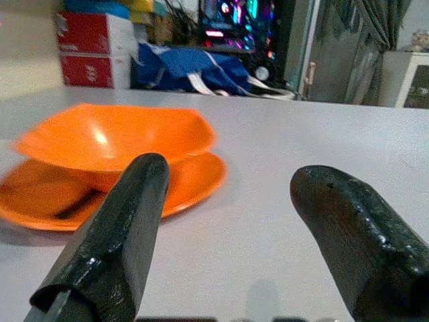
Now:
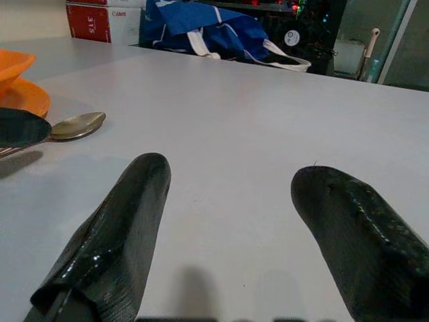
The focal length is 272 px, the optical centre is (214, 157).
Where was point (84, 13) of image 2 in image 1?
[82, 62]
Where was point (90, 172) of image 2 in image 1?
hidden
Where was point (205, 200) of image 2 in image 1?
[383, 188]
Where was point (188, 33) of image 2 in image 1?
[188, 75]
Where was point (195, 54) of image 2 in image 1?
[196, 92]
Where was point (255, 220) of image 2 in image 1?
[420, 192]
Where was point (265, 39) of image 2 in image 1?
[248, 76]
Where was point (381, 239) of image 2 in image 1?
on the gripper
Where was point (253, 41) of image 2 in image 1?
[239, 78]
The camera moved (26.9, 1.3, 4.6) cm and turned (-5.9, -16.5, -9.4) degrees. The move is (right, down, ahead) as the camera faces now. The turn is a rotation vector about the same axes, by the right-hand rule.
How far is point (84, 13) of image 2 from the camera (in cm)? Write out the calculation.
Match in image 1: (82, 62)
Lens distortion: small
Corrected for the turn = (82, 62) rotated by (5.9, 16.5, 9.4) degrees = (183, 25)
Shift in x = 183 - 84 = 99 px
Pixels from centre = 183 - 214 = -31 px
Depth = (focal length * move right - pixels from centre * move ahead) / shift = (272 * 26.9 - (-31) * 4.6) / 99 = (7316.8 - (-142.6)) / 99 = 7459.4 / 99 = 75.3 cm
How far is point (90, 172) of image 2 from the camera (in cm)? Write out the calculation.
Match in image 1: hidden, so can't triangulate
Depth ~ 21.6 cm
